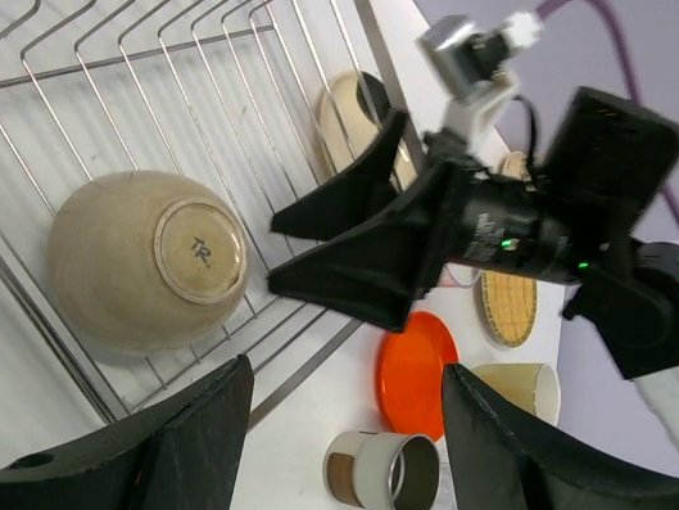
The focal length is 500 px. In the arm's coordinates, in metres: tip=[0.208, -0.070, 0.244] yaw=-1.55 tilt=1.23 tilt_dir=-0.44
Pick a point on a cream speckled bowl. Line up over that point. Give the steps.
Cream speckled bowl: at (149, 249)
Where the gripper would land: (50, 369)
Offset right in the picture ≈ 0.011 m
Offset up in the picture ≈ 0.062 m
Picture right, in the arm's axes = (cos(yaw), sin(yaw)) = (cos(-1.55), sin(-1.55)) = (0.021, -1.000)
Picture up, in the arm's axes = (-sin(yaw), cos(yaw)) = (1.000, 0.021)
Move = offset right · picture right + offset up · picture up = 0.011 · (0.021, -1.000) + 0.062 · (1.000, 0.021) = (0.062, -0.010) m
New position = tip + move = (0.208, -0.070) + (0.062, -0.010) = (0.270, -0.080) m
Length of the move = √(0.062² + (-0.010)²) = 0.063 m
Lined up to begin with (within 0.02 m)? 0.063 ≥ 0.02, so no
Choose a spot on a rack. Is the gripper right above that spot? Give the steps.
Rack: at (80, 90)
Where the gripper would land: (50, 369)
Offset right in the picture ≈ 0.002 m
Offset up in the picture ≈ 0.179 m
Picture right, in the arm's axes = (cos(yaw), sin(yaw)) = (cos(-1.55), sin(-1.55)) = (0.021, -1.000)
Picture up, in the arm's axes = (-sin(yaw), cos(yaw)) = (1.000, 0.021)
Move = offset right · picture right + offset up · picture up = 0.002 · (0.021, -1.000) + 0.179 · (1.000, 0.021) = (0.179, 0.002) m
New position = tip + move = (0.208, -0.070) + (0.179, 0.002) = (0.387, -0.068) m
Length of the move = √(0.179² + 0.002²) = 0.179 m
Lined up (within 0.02 m)? 0.179 ≥ 0.02, so no
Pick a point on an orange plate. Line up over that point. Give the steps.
Orange plate: at (413, 356)
Where the gripper would land: (50, 369)
Offset right in the picture ≈ 0.364 m
Offset up in the picture ≈ 0.020 m
Picture right, in the arm's axes = (cos(yaw), sin(yaw)) = (cos(-1.55), sin(-1.55)) = (0.021, -1.000)
Picture up, in the arm's axes = (-sin(yaw), cos(yaw)) = (1.000, 0.021)
Move = offset right · picture right + offset up · picture up = 0.364 · (0.021, -1.000) + 0.020 · (1.000, 0.021) = (0.028, -0.364) m
New position = tip + move = (0.208, -0.070) + (0.028, -0.364) = (0.236, -0.434) m
Length of the move = √(0.028² + (-0.364)²) = 0.365 m
Lined up to begin with (within 0.02 m)? 0.365 ≥ 0.02, so no
